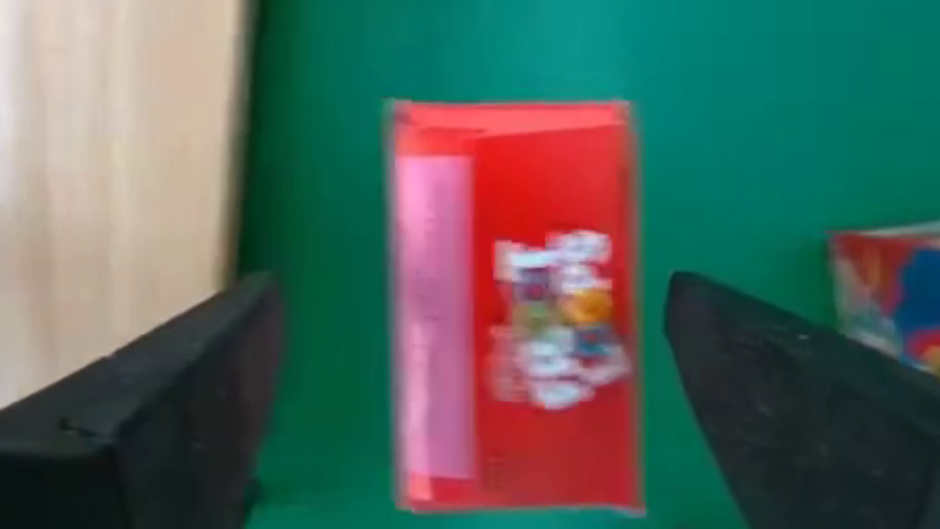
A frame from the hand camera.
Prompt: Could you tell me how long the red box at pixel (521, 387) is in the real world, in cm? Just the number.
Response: 6.6

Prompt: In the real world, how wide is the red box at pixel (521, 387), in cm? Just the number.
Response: 4.0

